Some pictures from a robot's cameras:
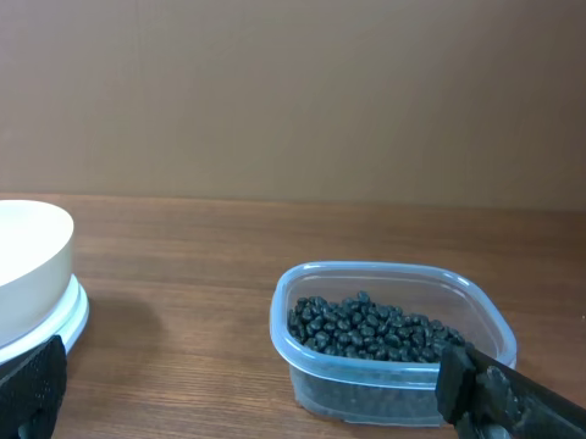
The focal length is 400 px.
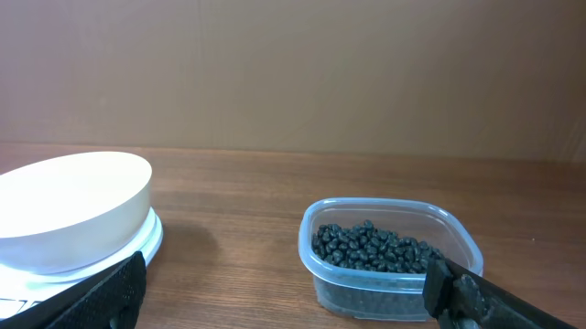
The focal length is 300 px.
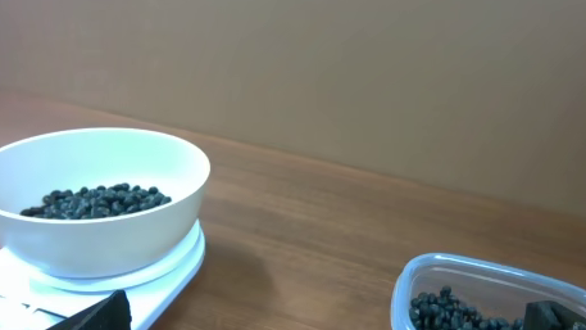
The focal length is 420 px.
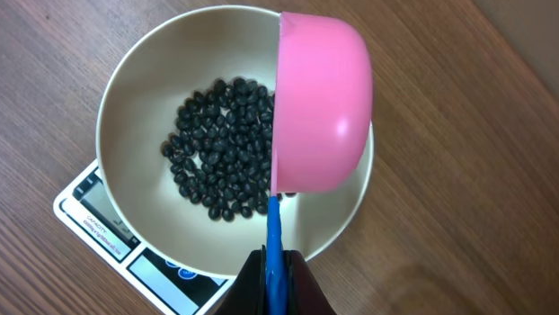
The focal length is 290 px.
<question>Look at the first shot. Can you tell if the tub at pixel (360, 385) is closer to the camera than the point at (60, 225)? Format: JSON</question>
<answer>{"value": true}</answer>
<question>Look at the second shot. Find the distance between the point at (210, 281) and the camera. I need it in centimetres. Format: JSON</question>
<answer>{"value_cm": 32.3}</answer>
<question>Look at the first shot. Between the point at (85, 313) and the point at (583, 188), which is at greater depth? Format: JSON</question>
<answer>{"value": "point at (583, 188)"}</answer>
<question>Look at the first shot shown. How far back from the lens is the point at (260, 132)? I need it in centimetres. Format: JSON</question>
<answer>{"value_cm": 58.2}</answer>
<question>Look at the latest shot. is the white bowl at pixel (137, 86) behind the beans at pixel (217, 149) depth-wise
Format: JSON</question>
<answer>{"value": false}</answer>
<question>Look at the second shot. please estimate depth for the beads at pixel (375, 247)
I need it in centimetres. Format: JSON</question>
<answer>{"value_cm": 28.9}</answer>
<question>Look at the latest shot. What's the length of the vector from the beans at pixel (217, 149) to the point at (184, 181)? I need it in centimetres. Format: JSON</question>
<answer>{"value_cm": 3.4}</answer>
